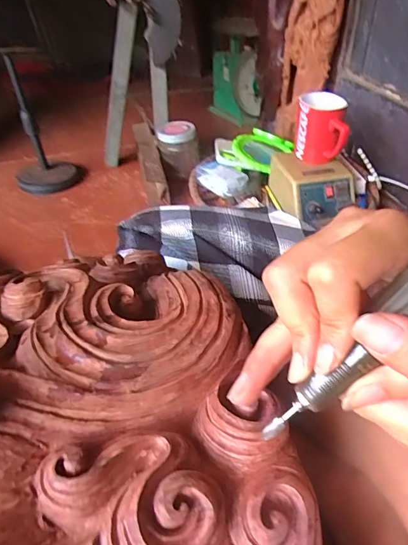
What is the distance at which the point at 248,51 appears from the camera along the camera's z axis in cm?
102.8

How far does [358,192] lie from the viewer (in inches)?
28.56

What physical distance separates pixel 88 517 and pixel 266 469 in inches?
3.14

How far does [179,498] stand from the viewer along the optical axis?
6.14 inches

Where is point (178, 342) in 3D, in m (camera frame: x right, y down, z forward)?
(-0.012, 0.038, 0.215)

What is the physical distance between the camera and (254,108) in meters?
1.066

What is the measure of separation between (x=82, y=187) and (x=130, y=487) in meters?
0.723

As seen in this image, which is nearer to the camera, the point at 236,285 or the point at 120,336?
the point at 120,336

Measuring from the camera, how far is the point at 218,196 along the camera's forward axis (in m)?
0.771

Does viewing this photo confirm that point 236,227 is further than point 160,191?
No

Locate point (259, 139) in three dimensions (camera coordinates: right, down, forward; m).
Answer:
(0.116, -0.256, 0.844)

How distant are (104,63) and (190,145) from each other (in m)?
0.739

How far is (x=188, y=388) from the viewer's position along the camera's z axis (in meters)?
0.205

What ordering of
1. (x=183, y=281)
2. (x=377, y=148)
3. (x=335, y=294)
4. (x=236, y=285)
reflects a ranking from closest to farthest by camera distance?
(x=335, y=294)
(x=183, y=281)
(x=236, y=285)
(x=377, y=148)

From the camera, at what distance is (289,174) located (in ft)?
2.292

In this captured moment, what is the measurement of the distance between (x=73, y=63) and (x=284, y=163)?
2.792ft

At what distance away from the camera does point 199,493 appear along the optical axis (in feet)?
0.523

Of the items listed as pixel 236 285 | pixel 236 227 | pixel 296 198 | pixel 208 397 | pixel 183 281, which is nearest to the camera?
pixel 208 397

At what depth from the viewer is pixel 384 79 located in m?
0.770

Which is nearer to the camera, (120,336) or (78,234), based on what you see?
(120,336)

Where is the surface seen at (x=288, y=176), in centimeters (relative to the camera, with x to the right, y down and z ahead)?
(14.5, -15.5, 69.5)

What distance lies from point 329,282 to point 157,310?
0.135 metres

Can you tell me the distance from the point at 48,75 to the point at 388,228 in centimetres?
128.0
